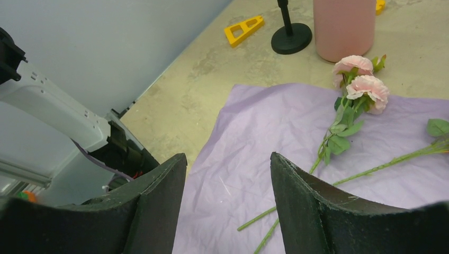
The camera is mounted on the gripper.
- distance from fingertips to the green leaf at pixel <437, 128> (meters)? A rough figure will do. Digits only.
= 0.40
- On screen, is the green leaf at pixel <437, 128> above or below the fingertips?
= above
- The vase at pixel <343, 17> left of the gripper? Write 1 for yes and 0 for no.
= 0
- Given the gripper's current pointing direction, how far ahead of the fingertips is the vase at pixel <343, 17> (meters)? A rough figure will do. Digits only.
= 0.37
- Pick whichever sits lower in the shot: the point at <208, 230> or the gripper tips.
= the point at <208, 230>
